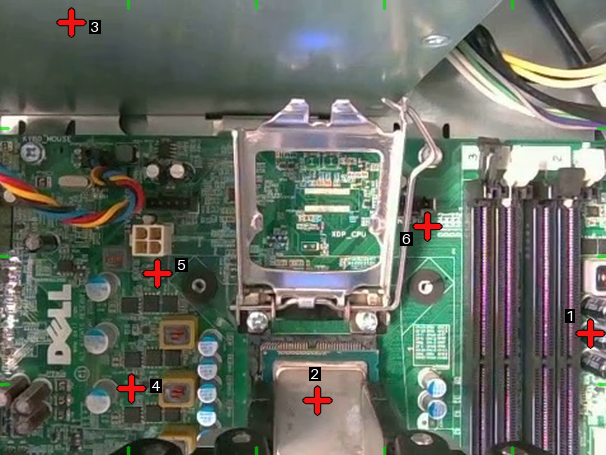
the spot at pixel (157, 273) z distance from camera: 0.164 m
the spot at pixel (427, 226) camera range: 0.168 m
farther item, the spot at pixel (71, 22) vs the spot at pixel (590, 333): The spot at pixel (590, 333)
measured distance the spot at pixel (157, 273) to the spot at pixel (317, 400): 0.066 m
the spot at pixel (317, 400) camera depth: 0.162 m
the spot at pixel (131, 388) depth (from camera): 0.164 m
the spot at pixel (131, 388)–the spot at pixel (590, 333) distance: 0.151 m
